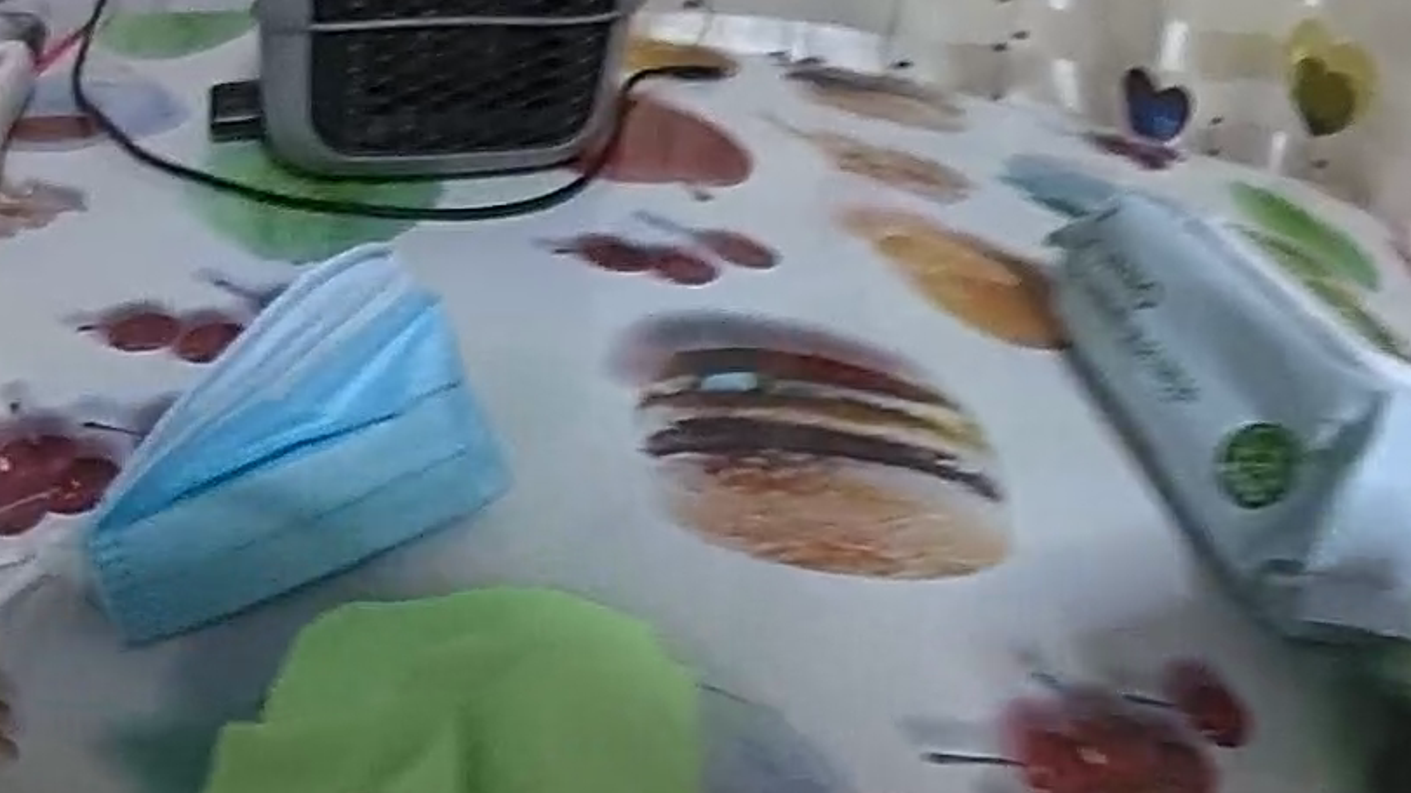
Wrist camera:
Pushing the blue face mask rightward: does that bring it nearer the image centre?
Yes.
Which side of the frame, right or left, holds the blue face mask?
Left.
